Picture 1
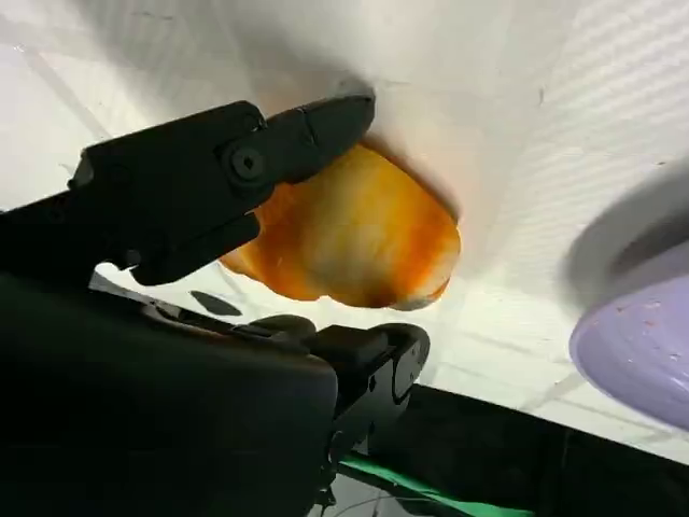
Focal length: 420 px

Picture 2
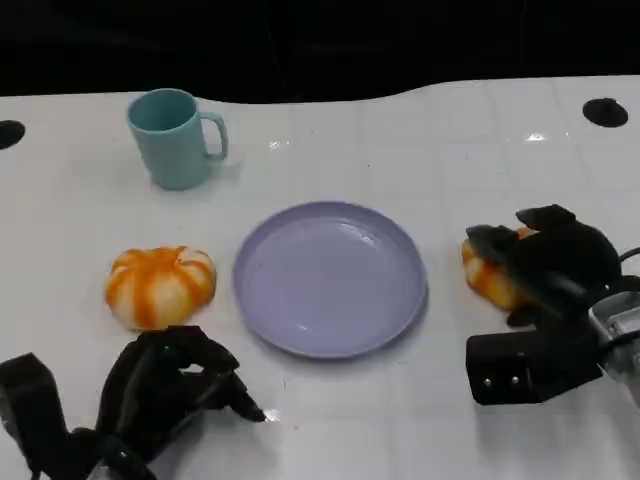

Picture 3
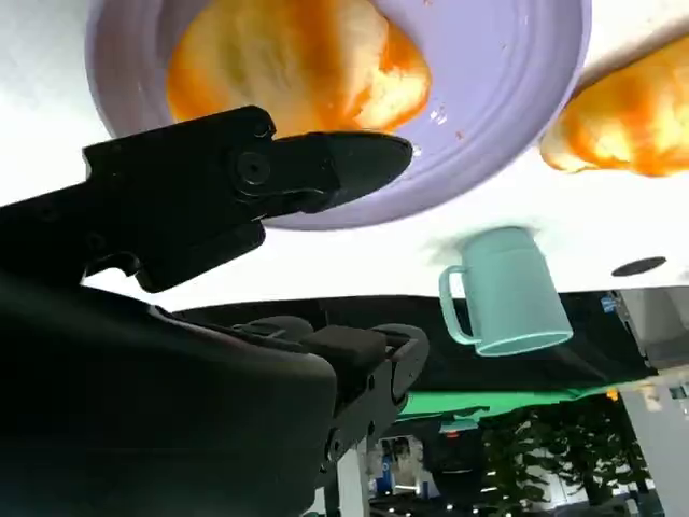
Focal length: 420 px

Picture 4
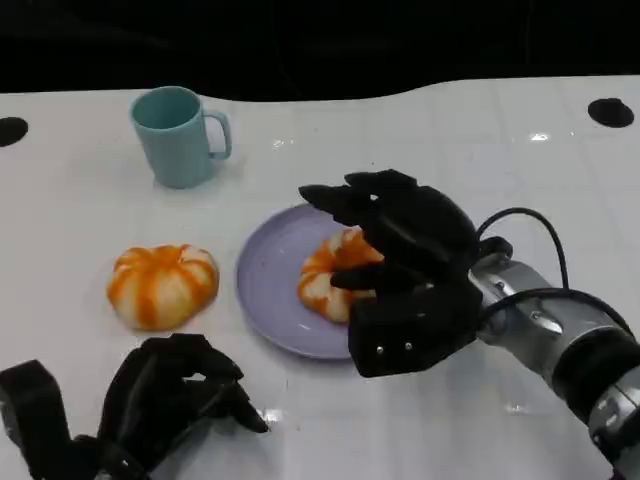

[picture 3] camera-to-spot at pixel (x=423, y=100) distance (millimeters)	171
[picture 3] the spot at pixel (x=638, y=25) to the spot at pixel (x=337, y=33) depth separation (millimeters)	49
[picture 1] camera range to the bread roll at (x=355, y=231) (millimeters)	130
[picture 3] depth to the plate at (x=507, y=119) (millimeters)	209
